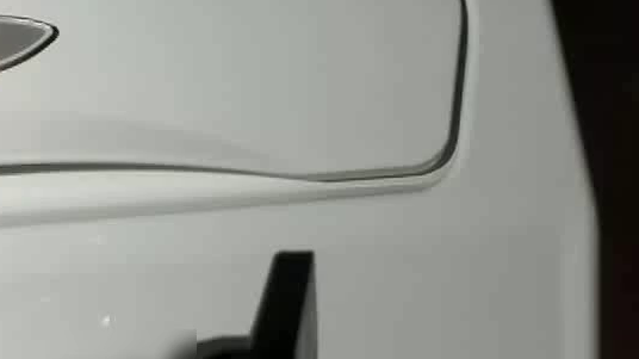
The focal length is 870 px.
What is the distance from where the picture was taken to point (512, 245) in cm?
47.6

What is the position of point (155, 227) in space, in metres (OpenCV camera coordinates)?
(-0.082, 0.024, 0.447)

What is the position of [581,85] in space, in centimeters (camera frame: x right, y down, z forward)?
(42.7, -15.4, 139.7)

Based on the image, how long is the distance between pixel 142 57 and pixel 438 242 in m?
0.18

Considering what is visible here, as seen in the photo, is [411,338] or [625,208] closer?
[411,338]

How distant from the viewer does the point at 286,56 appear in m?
0.48

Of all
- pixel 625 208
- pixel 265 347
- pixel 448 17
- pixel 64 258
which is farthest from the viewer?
pixel 625 208

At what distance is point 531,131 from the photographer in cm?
47.6

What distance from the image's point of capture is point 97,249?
444mm

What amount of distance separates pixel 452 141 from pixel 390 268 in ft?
0.26

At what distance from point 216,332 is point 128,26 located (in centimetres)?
16.7

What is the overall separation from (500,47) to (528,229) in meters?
0.10

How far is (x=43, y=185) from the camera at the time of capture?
43.8 cm

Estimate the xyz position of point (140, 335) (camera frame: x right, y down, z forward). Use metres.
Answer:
(-0.091, 0.080, 0.455)

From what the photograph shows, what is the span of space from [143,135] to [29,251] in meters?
0.08

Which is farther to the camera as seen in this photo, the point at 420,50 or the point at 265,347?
the point at 420,50

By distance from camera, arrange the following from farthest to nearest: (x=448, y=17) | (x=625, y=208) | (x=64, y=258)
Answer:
(x=625, y=208), (x=448, y=17), (x=64, y=258)

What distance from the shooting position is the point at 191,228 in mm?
450

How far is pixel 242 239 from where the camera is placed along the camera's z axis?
45.5 centimetres

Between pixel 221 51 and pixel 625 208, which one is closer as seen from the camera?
pixel 221 51

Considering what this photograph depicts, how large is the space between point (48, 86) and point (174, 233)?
0.10 meters

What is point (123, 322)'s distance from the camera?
0.45 metres

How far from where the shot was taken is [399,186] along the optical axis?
1.526 ft
